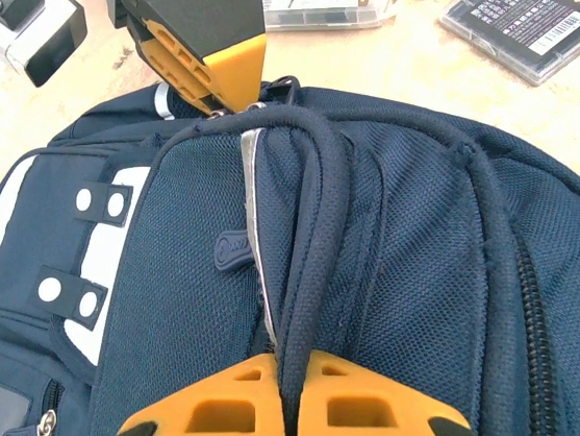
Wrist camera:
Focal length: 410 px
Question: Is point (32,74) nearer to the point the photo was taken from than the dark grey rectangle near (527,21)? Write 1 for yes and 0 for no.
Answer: 1

